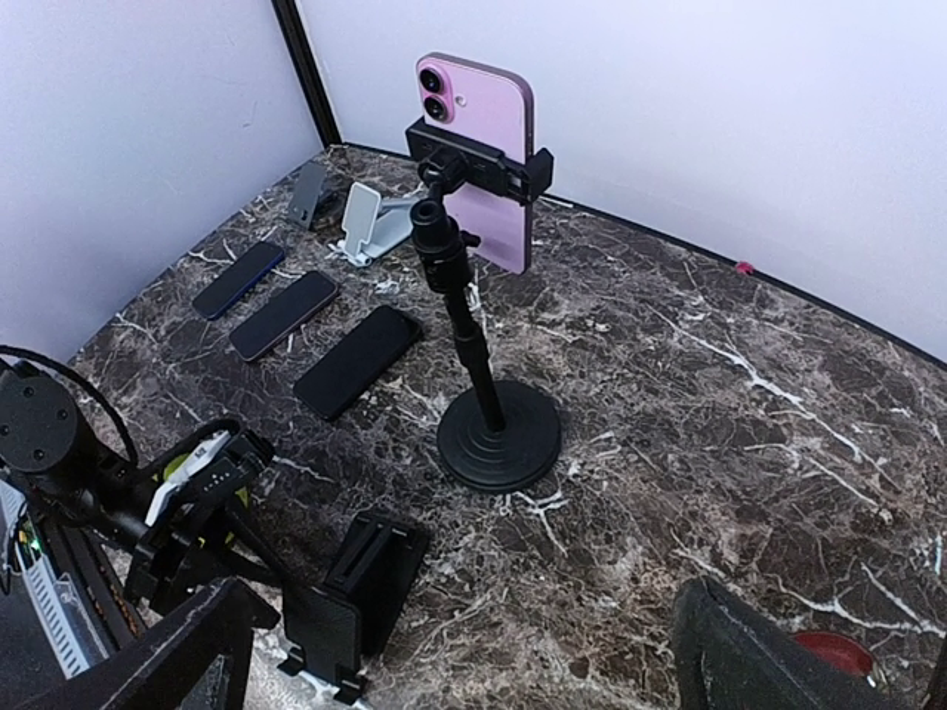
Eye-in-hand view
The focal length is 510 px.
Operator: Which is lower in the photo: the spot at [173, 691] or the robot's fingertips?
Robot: The spot at [173, 691] is lower in the photo.
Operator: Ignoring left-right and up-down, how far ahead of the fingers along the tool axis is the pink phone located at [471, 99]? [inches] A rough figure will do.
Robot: 8 in more.
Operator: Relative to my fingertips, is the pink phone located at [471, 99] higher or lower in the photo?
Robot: In the photo, the pink phone located at [471, 99] appears higher than the fingertips.
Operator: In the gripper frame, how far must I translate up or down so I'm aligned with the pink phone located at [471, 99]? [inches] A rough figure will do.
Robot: It's 4 in up.
